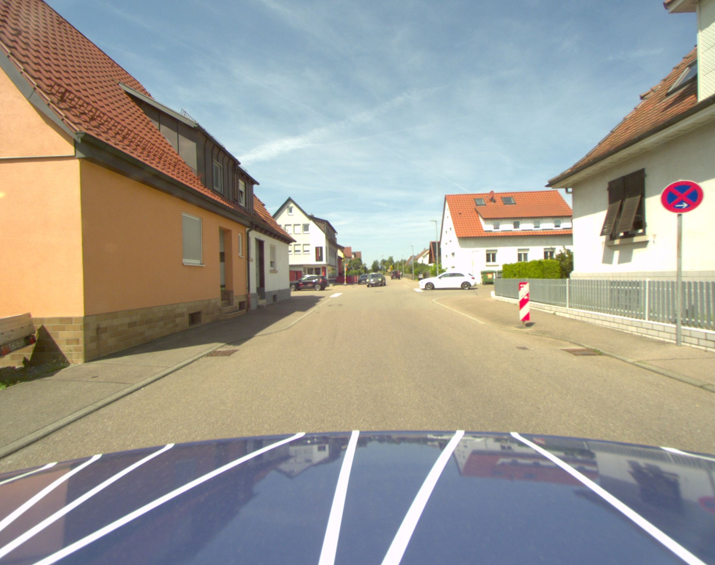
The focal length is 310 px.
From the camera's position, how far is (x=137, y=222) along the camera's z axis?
6.73 meters

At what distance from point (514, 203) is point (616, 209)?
82.8 ft

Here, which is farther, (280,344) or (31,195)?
(280,344)

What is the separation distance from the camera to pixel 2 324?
5369 millimetres

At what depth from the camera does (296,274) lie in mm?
39711

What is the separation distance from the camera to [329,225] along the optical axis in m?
47.3

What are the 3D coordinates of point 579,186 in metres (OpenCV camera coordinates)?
(7.12, -3.08, 9.88)

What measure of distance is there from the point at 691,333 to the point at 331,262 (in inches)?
1664

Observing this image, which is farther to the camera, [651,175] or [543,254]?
[543,254]

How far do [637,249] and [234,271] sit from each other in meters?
12.3

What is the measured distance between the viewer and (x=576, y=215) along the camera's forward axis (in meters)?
10.1

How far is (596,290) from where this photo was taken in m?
8.06

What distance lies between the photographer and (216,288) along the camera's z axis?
1010 centimetres

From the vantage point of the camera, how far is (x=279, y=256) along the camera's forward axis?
57.3ft

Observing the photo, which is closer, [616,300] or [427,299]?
[616,300]

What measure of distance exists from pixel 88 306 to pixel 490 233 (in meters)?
29.2

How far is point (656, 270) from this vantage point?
7364 mm

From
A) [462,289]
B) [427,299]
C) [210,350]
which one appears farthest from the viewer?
[462,289]

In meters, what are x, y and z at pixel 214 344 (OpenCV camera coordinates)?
(-3.51, 1.50, 7.60)

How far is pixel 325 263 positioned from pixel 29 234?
36.8 m

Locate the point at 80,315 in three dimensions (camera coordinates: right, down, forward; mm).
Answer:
(-4800, 576, 5354)

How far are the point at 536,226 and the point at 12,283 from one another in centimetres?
3265

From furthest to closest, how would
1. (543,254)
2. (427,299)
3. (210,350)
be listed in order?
(543,254), (427,299), (210,350)
